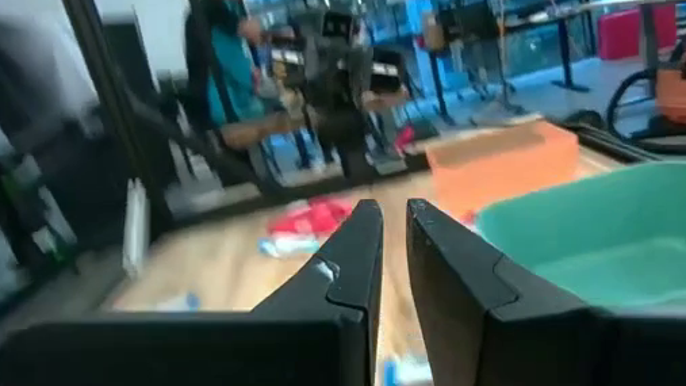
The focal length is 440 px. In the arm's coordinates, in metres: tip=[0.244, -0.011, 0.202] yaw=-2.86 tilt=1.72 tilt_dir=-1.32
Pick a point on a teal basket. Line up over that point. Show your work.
Teal basket: pixel (655, 233)
Where the gripper would land: below the picture
Offset right in the picture ≈ 0.226 m
Offset up in the picture ≈ 0.281 m
Picture right, in the arm's axes = (cos(yaw), sin(yaw)) = (cos(-2.86), sin(-2.86)) = (-0.961, -0.278)
Picture up, in the arm's axes = (-sin(yaw), cos(yaw)) = (0.278, -0.961)
Move = offset right * picture right + offset up * picture up = 0.226 * (-0.961, -0.278) + 0.281 * (0.278, -0.961) = (-0.139, -0.333) m
New position = tip + move = (0.244, -0.011) + (-0.139, -0.333) = (0.105, -0.344) m
Distance to move = sqrt((-0.139)^2 + (-0.333)^2) = 0.361 m
Lined up already (within 0.02 m)? 0.361 >= 0.02, so no
